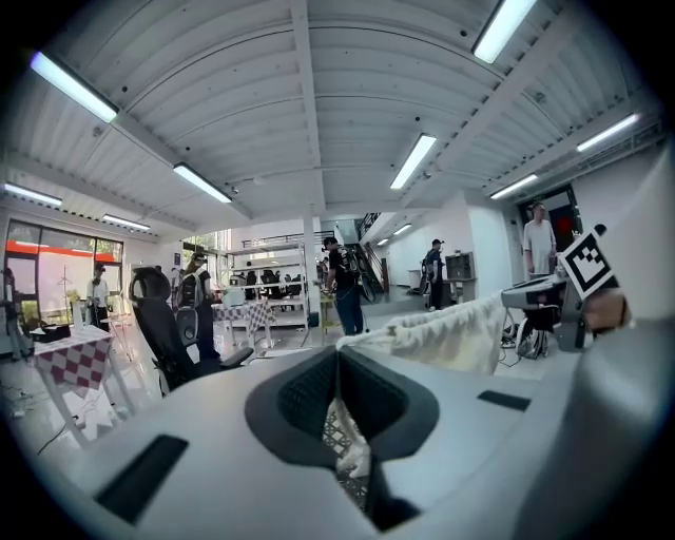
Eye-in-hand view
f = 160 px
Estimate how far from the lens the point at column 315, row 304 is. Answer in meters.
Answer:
3.643 meters.
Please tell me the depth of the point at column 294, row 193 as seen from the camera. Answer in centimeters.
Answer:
313.4 centimeters.
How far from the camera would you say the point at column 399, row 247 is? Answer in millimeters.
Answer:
5950 millimeters.
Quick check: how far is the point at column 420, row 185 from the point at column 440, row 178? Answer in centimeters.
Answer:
49.5 centimeters.
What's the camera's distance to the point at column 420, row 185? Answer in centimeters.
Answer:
286.1 centimeters.
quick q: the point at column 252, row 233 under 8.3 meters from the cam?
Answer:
Yes.
